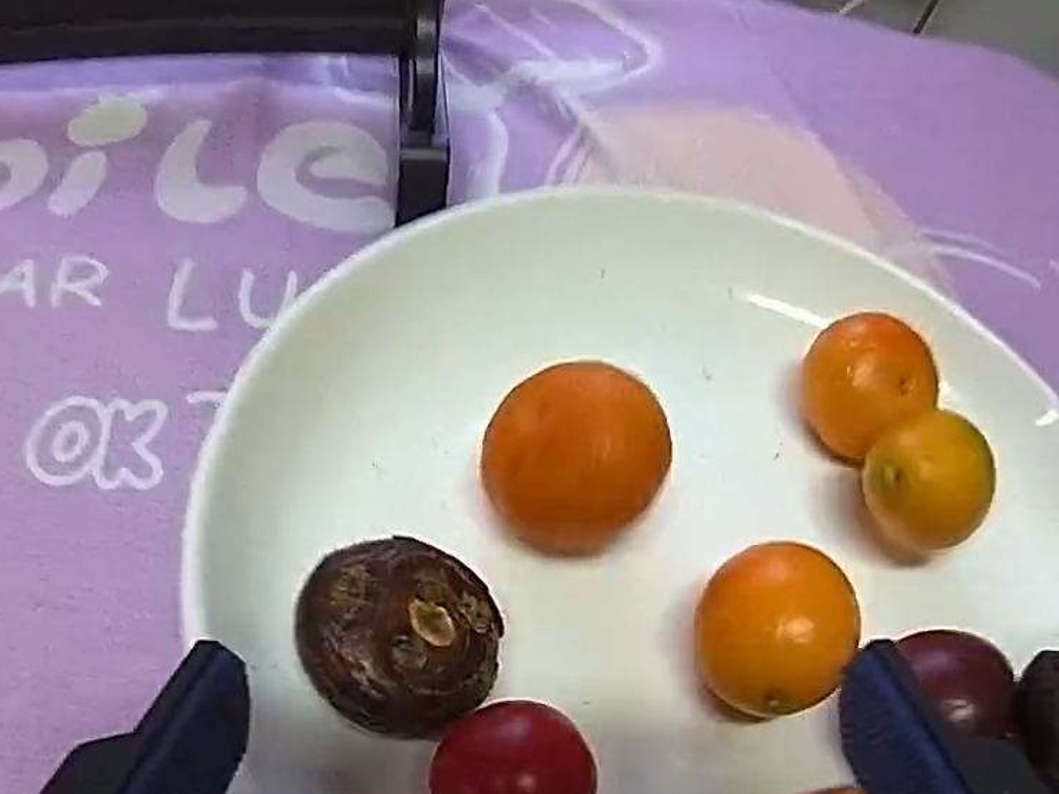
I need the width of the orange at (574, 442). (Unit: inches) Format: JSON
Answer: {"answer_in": 1.8}
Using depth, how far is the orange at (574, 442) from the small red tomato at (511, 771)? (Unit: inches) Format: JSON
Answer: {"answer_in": 2.9}
